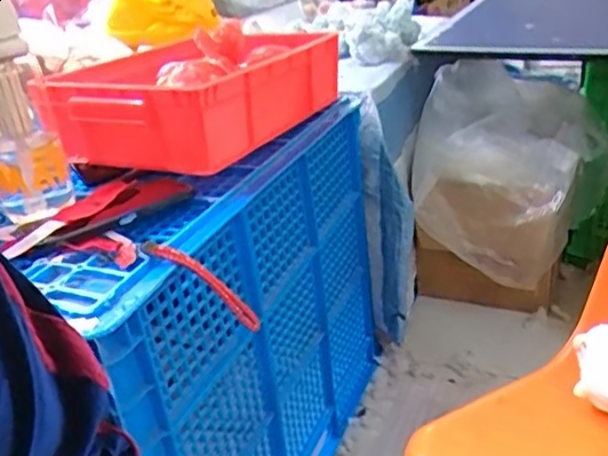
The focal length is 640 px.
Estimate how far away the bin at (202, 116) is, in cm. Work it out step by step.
Edges: (42, 120), (338, 91)
Actual span ≈ 37.7 cm
Span in pixels = √((338 − 42)² + (120 − 91)²) = 297 px
Distance = focal length × actual span / span in pixels = 640 × 37.7 / 297 = 81.2 cm
